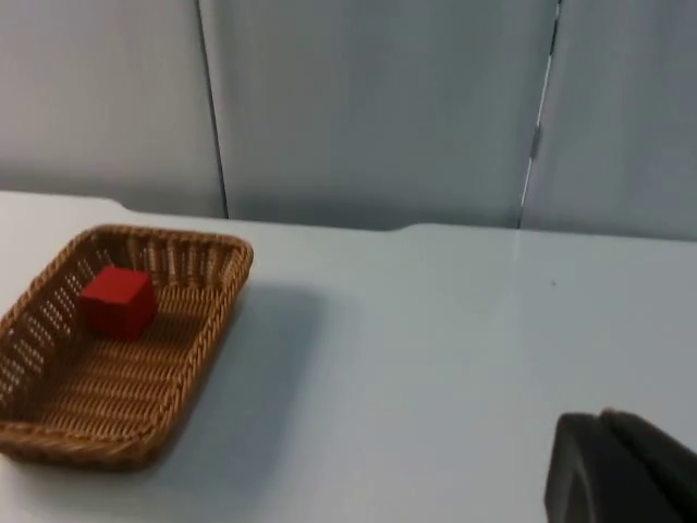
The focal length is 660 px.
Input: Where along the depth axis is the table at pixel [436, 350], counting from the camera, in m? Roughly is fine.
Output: 0.67 m
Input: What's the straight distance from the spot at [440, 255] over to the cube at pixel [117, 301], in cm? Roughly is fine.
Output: 38 cm
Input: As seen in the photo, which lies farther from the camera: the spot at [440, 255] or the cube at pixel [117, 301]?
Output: the spot at [440, 255]
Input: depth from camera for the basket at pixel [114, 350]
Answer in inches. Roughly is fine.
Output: 26 in
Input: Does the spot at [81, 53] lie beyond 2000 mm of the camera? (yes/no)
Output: no
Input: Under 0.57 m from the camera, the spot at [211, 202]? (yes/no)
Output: no
